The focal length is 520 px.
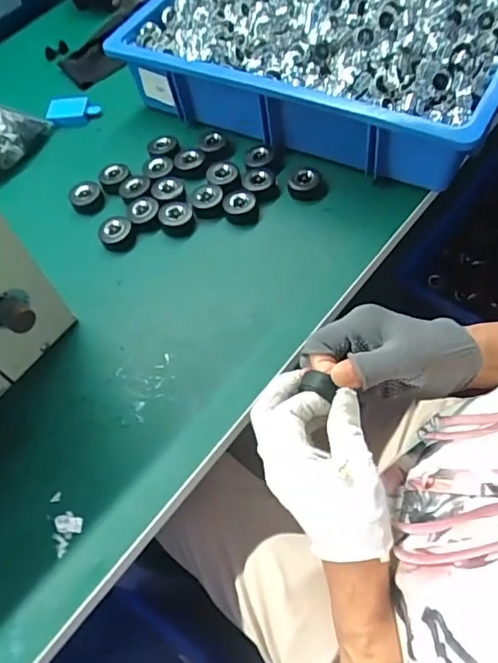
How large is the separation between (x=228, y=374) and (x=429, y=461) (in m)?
0.189

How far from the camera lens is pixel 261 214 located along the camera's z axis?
22.39 inches

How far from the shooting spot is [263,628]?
0.469m

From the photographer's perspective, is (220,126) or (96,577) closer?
(96,577)

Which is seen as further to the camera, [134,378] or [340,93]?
[340,93]

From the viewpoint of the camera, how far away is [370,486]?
0.354 m

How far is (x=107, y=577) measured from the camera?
0.399 m

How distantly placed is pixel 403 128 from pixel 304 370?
0.258 metres

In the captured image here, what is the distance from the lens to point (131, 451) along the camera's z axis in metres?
0.449

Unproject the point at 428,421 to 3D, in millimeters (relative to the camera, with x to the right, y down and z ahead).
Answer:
(188, 94, 547)

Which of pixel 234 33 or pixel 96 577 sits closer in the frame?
pixel 96 577

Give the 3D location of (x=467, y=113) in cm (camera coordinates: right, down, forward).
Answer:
(21.3, -21.3, 50.9)

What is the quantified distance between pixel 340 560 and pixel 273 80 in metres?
0.461

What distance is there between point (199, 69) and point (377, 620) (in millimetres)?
540

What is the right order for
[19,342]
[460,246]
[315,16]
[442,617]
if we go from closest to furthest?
[442,617] < [19,342] < [315,16] < [460,246]

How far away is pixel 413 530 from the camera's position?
14.05 inches

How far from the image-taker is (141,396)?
47.6 centimetres

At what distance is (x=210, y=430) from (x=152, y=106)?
0.438 m

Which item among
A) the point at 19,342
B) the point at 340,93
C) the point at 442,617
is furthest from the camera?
the point at 340,93

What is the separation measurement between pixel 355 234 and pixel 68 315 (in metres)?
0.303

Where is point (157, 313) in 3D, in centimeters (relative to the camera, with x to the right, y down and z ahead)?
(-9.2, -1.8, 52.9)

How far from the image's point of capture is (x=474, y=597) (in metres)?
0.285

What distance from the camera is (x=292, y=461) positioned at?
0.372 meters
